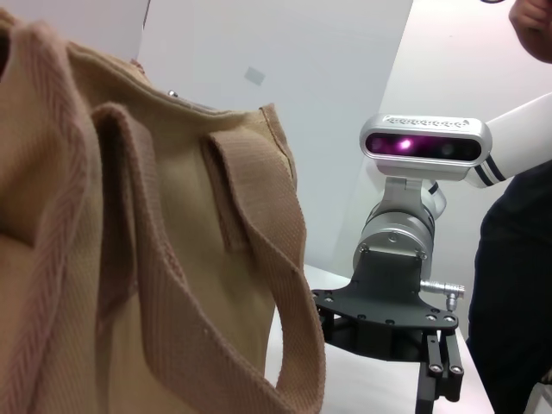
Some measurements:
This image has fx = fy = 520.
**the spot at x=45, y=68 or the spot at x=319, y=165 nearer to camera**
the spot at x=45, y=68

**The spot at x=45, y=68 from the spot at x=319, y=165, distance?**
73.5 cm

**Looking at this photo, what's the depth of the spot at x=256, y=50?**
80.0 cm

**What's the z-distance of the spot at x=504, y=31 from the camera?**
194.1 cm

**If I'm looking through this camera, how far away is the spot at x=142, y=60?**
82.0 cm

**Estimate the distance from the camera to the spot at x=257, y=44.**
79.7 cm

